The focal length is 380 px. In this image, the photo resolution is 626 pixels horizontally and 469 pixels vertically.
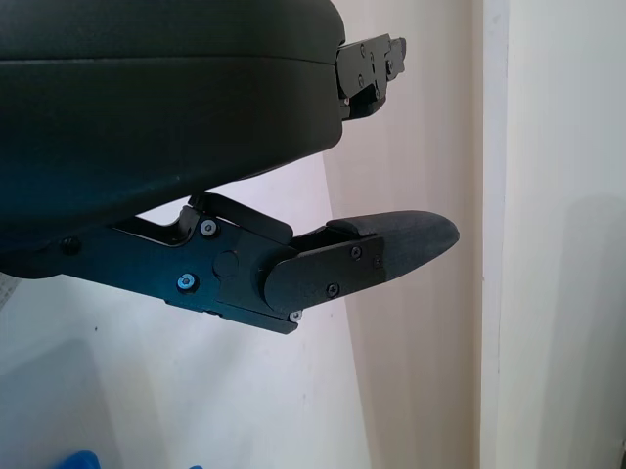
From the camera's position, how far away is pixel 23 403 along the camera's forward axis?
157mm

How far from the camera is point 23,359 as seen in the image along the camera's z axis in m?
0.156

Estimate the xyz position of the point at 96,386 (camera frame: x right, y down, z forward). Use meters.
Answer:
(-0.107, 0.077, 0.189)

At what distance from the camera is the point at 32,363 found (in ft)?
0.524

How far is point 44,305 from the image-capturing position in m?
0.164

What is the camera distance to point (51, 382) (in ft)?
0.548

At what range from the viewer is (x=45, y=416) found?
0.165 metres

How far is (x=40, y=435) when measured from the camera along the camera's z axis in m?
0.163

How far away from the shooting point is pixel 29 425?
15.9 centimetres

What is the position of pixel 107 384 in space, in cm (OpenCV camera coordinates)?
(-10.5, 7.8, 19.4)

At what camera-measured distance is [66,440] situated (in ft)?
0.568

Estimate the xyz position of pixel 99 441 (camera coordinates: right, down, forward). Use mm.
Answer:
(-106, 105, 189)
